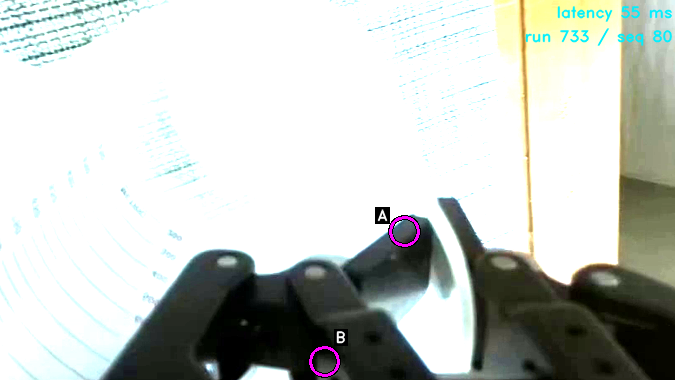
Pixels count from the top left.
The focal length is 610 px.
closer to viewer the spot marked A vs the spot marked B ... The spot marked B.
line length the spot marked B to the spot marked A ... 4.9 cm.
